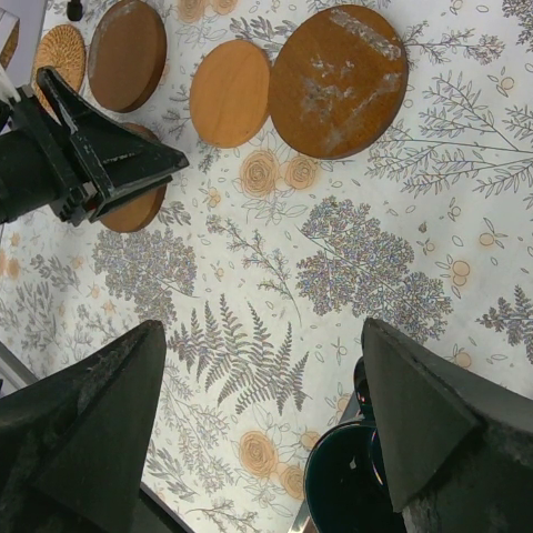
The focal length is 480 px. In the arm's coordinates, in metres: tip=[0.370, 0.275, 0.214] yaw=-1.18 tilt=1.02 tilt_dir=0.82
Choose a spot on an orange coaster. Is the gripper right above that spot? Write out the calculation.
Orange coaster: at (232, 74)
Where the gripper would land: (443, 300)
Offset right in the picture ≈ -0.167 m
Offset up in the picture ≈ 0.188 m
Picture right, in the arm's axes = (cos(yaw), sin(yaw)) = (cos(-1.18), sin(-1.18)) = (0.381, -0.925)
Picture up, in the arm's axes = (-sin(yaw), cos(yaw)) = (0.925, 0.381)
Move = offset right × picture right + offset up × picture up = -0.167 × (0.381, -0.925) + 0.188 × (0.925, 0.381) = (0.110, 0.226) m
New position = tip + move = (0.370, 0.275) + (0.110, 0.226) = (0.480, 0.501) m
Length of the move = √(0.110² + 0.226²) = 0.251 m
Lined up (within 0.02 m)? 0.251 ≥ 0.02, so no
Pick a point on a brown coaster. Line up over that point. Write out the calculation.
Brown coaster: at (341, 67)
Where the gripper would land: (443, 300)
Offset right in the picture ≈ -0.064 m
Offset up in the picture ≈ 0.167 m
Picture right, in the arm's axes = (cos(yaw), sin(yaw)) = (cos(-1.18), sin(-1.18)) = (0.381, -0.925)
Picture up, in the arm's axes = (-sin(yaw), cos(yaw)) = (0.925, 0.381)
Move = offset right × picture right + offset up × picture up = -0.064 × (0.381, -0.925) + 0.167 × (0.925, 0.381) = (0.130, 0.123) m
New position = tip + move = (0.370, 0.275) + (0.130, 0.123) = (0.500, 0.398) m
Length of the move = √(0.130² + 0.123²) = 0.179 m
Lined up before moving (within 0.02 m)? 0.179 ≥ 0.02, so no
